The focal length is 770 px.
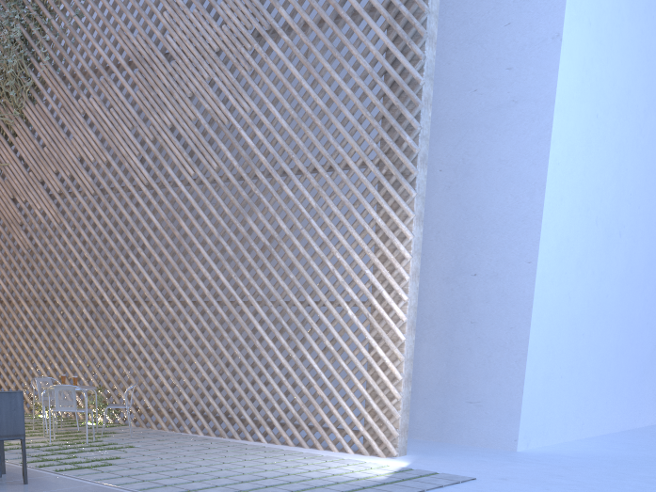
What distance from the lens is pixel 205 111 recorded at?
5.69 m

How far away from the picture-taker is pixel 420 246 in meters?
4.92

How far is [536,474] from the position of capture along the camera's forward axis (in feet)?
13.8

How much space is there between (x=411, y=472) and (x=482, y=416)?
1470 millimetres

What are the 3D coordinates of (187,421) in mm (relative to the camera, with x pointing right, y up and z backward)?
(-1141, -1354, -6263)

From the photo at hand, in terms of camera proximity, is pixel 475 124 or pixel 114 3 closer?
pixel 475 124

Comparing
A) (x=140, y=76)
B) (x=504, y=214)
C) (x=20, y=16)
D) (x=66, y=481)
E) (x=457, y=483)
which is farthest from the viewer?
(x=20, y=16)

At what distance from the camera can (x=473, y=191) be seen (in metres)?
5.68

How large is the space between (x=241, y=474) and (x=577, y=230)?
3.16 metres

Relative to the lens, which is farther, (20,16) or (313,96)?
(20,16)

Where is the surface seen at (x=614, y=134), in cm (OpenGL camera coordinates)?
(201, 70, -625)

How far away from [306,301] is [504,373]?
4.68 ft

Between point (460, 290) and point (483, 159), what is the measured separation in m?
0.81

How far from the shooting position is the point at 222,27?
5.59 meters

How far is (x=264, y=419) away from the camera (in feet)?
16.9

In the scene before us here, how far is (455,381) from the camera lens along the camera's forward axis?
555 centimetres

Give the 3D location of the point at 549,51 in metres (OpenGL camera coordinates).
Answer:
(1.32, 1.07, -5.51)

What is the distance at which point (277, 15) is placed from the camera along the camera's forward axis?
5448mm

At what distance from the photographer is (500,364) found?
5.36 meters

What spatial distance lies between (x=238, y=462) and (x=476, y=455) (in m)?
1.63

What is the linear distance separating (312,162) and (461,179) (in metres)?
1.16

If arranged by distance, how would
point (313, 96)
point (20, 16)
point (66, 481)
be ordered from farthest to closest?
1. point (20, 16)
2. point (313, 96)
3. point (66, 481)

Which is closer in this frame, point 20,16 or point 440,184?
point 440,184
